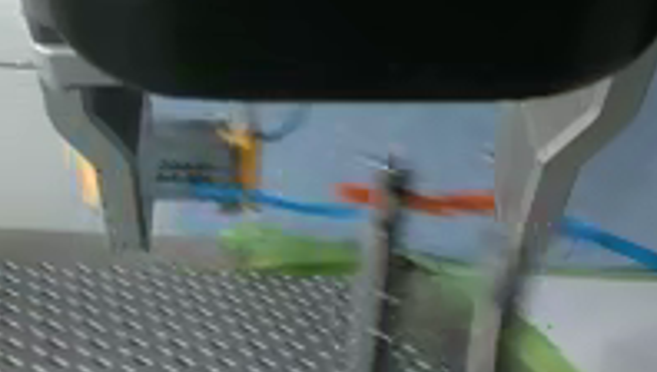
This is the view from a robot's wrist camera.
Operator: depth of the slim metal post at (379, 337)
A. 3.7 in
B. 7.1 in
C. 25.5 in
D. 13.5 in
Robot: B
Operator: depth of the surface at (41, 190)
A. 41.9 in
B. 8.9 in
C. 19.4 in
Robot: A
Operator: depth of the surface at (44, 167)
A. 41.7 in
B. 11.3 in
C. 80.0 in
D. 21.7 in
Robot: A
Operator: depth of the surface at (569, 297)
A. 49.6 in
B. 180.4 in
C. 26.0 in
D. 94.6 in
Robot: C
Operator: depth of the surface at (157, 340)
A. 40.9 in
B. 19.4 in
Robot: B
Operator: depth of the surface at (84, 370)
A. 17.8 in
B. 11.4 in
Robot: A
